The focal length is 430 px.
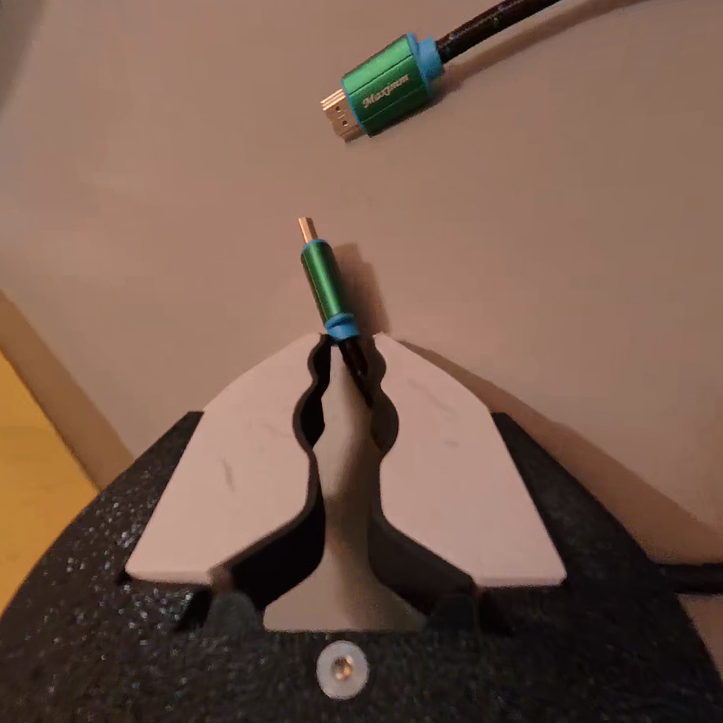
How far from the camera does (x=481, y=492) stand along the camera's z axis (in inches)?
2.96

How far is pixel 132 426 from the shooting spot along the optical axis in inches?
7.53

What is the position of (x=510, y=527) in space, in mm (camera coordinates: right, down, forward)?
(24, 27, 69)

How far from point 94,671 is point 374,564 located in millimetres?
43

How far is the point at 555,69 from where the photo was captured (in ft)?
0.46

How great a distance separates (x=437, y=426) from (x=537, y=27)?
0.14 meters

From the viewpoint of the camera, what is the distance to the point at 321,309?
140mm

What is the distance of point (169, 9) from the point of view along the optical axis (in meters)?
0.22

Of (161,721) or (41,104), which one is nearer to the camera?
(161,721)

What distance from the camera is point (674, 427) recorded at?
115mm

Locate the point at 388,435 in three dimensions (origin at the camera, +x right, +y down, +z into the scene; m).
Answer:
(0.006, 0.017, 0.096)

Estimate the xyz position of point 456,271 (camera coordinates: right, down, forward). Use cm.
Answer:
(3.1, -2.9, 14.4)

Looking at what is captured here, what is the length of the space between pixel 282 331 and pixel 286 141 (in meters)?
0.08

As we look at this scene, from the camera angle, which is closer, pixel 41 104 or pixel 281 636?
pixel 281 636

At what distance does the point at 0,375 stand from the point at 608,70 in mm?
291

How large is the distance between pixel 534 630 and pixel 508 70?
6.35 inches

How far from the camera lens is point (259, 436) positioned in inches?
3.37

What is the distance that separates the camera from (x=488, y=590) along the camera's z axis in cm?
6.1

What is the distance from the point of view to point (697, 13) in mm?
128
